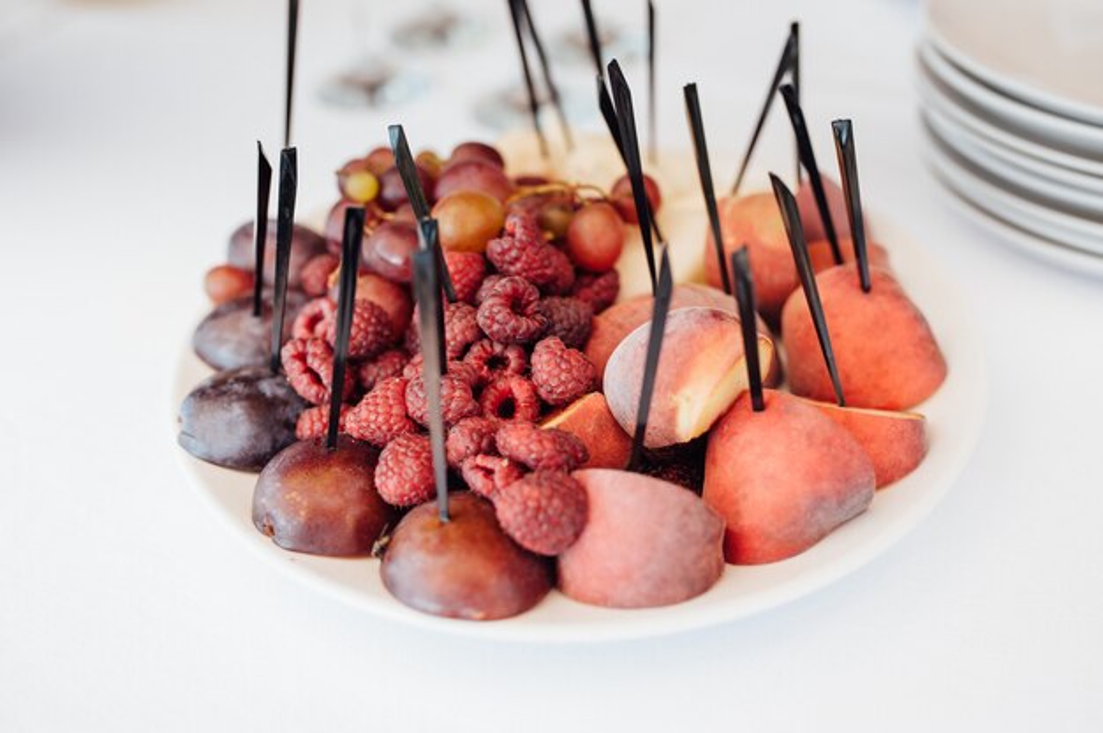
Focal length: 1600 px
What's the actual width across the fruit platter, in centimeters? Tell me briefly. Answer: 27 cm, roughly.
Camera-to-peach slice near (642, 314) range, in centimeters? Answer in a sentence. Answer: I'd say 58 cm.
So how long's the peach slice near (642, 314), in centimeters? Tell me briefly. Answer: Best guess, 6 cm.
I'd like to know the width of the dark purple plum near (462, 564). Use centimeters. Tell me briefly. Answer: About 5 cm.
